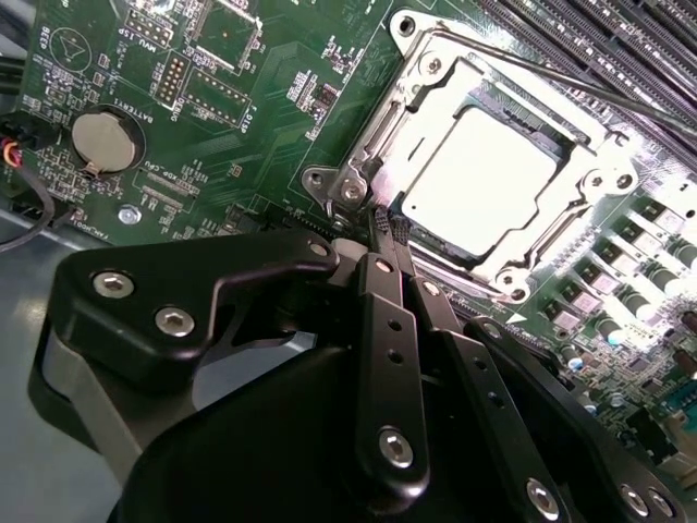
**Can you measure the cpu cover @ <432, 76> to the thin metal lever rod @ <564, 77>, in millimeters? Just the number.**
42

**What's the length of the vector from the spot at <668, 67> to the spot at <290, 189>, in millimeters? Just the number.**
126

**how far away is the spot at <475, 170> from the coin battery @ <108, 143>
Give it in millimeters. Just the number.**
120

